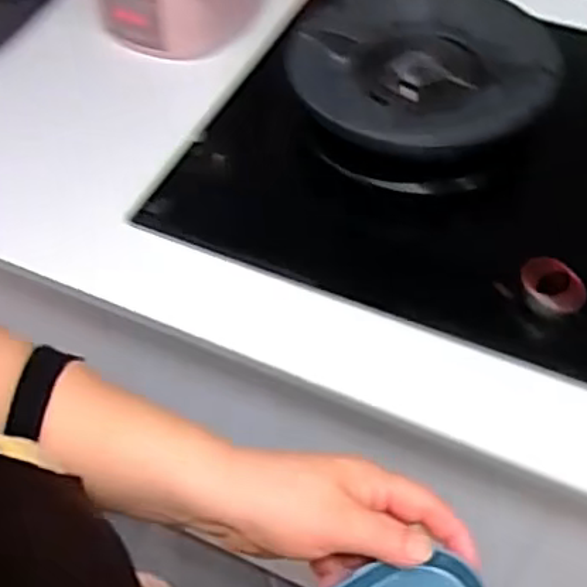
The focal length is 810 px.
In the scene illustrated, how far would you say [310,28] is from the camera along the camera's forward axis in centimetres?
82.8

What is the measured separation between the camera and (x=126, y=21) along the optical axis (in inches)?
34.97

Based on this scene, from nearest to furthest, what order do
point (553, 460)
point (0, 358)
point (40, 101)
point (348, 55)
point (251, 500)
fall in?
point (251, 500) < point (0, 358) < point (553, 460) < point (348, 55) < point (40, 101)

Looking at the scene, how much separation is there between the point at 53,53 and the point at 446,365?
0.579m

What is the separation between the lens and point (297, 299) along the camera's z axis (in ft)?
2.307

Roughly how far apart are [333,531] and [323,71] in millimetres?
522

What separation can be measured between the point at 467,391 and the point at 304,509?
0.262m

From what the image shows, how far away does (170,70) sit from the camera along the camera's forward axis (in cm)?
90.5

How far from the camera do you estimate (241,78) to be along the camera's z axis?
35.16 inches

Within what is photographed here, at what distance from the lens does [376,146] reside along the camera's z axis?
2.376ft

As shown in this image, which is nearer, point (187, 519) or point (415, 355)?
point (187, 519)

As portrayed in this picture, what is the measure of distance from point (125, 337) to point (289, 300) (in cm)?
19.8

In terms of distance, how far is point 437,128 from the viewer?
0.725 m

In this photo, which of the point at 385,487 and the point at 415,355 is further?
the point at 415,355

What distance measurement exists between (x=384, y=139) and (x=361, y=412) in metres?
0.242

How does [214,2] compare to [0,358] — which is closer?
[0,358]

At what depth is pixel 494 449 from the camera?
0.612 meters

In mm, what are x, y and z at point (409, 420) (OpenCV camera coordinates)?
(90, 99, 632)

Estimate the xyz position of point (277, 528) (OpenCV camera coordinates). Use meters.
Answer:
(-0.008, 0.120, 0.419)

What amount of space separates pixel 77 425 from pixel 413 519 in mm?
188

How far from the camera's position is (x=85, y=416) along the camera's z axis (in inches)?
17.31

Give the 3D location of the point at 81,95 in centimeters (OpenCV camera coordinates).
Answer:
(-24.1, -22.5, 91.5)

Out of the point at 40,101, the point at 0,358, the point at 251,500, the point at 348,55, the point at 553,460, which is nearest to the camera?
the point at 251,500
